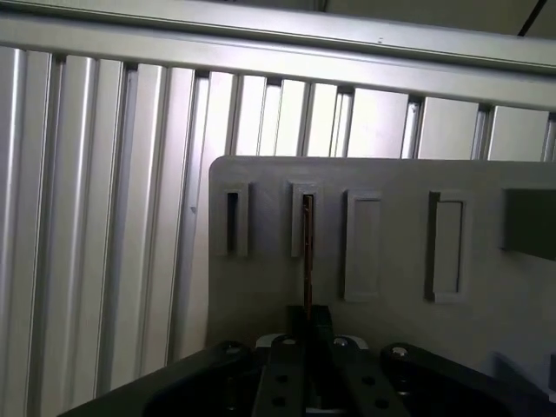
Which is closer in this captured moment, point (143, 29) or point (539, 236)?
point (539, 236)

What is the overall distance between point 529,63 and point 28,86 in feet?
0.903

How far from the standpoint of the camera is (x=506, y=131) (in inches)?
7.42

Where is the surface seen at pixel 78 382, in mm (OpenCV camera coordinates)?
(-116, 99, 198)

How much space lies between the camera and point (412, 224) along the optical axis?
18.3 cm

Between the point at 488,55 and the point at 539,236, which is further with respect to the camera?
the point at 488,55

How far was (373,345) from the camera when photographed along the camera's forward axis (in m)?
0.188

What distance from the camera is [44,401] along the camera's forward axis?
0.198 metres

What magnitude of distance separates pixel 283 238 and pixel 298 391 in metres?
0.101

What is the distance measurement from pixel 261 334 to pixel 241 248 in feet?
0.166

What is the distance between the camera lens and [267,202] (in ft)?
0.595

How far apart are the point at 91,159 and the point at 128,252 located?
0.056 meters

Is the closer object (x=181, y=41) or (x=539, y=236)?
(x=539, y=236)

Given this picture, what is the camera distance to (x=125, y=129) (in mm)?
190

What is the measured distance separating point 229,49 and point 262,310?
5.61 inches

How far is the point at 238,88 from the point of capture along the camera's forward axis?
18.8 cm

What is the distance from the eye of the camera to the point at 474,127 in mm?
188

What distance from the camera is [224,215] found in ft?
0.551

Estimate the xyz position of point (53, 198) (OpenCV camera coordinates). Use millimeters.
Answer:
(-126, -8, 191)

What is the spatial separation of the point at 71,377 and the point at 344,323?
6.32 inches

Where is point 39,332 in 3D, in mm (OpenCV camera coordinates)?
(-138, 69, 196)
